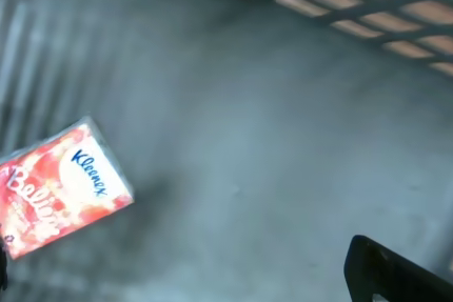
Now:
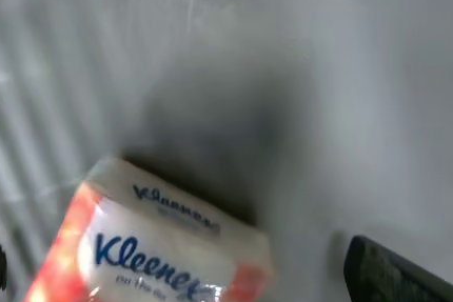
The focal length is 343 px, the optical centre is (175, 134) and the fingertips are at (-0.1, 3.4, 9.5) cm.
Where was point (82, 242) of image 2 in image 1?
[71, 148]
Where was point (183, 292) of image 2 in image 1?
[97, 190]
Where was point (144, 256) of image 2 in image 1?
[92, 167]
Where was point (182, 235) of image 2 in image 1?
[111, 168]
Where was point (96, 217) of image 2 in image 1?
[83, 141]
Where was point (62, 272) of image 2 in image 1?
[53, 156]
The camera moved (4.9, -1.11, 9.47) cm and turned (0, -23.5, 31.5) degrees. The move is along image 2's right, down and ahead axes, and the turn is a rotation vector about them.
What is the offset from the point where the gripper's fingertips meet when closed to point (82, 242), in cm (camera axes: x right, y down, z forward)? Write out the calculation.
Match in image 1: (71, 148)
Lens distortion: small
Corrected for the turn = (71, 148) rotated by (0, 23.5, -31.5) degrees = (230, 161)
Parallax in x = 230 - 82 = 148 px
Pixels from centre = 230 - 175 = 55 px
Depth = (focal length × move right - pixels from centre × move ahead) / parallax = (343 × 4.9 - 55 × 9.47) / 148 = (1680.7 - 520.85) / 148 = 1159.85 / 148 = 7.8 cm
Right of the camera = (x - centre x) × depth / focal length = (82 - 175) × 7.8 / 343 = -2.1 cm
Down from the camera = (y - centre y) × depth / focal length = (242 - 134) × 7.8 / 343 = 2.5 cm
Offset = (right, down, depth) - fingertips = (-2.1, 2.5, 7.8) - (-0.1, 3.4, 9.5) = (-2.0, -0.9, -1.7) cm
Between the fingers? maybe
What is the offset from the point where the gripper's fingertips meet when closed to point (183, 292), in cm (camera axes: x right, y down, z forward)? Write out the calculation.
Match in image 1: (97, 190)
Lens distortion: small
Corrected for the turn = (97, 190) rotated by (0, 23.5, -31.5) degrees = (274, 185)
Parallax in y = 185 - 292 = -107 px
Pixels from centre = 185 - 134 = 51 px
Depth = (focal length × move down - pixels from centre × move ahead) / parallax = (343 × (-1.11) - 51 × 9.47) / (-107) = (-380.73 - 482.97) / (-107) = -863.7 / (-107) = 8.1 cm
Right of the camera = (x - centre x) × depth / focal length = (183 - 175) × 8.1 / 343 = 0.2 cm
Down from the camera = (y - centre y) × depth / focal length = (292 - 134) × 8.1 / 343 = 3.7 cm
Offset = (right, down, depth) - fingertips = (0.2, 3.7, 8.1) - (-0.1, 3.4, 9.5) = (0.3, 0.3, -1.4) cm
Between the fingers? yes
